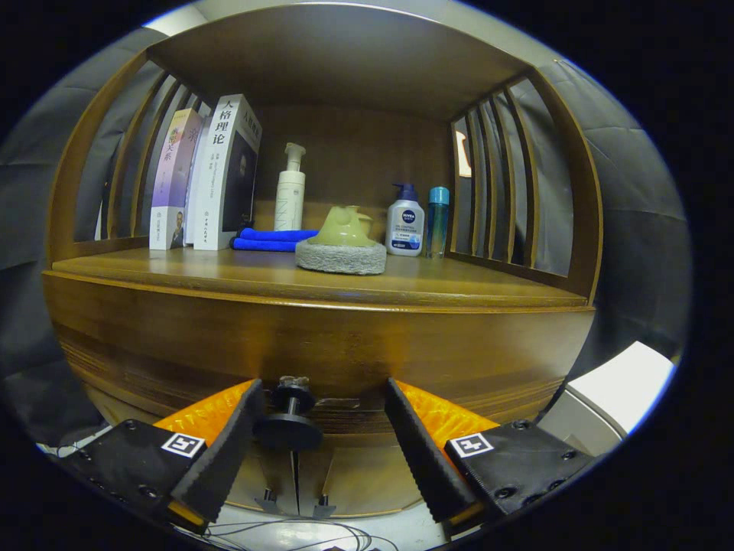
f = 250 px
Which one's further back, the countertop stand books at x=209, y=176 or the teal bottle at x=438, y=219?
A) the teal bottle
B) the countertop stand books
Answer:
A) the teal bottle
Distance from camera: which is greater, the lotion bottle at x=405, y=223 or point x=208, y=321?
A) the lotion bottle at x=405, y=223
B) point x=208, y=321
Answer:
A) the lotion bottle at x=405, y=223
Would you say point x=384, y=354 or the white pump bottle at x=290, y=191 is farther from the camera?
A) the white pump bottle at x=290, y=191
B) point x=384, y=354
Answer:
A) the white pump bottle at x=290, y=191
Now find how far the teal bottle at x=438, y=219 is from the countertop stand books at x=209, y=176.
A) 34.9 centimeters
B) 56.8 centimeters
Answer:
A) 34.9 centimeters
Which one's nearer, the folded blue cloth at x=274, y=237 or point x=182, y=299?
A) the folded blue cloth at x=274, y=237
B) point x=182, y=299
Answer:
B) point x=182, y=299
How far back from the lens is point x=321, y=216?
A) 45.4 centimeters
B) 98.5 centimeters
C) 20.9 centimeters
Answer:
A) 45.4 centimeters
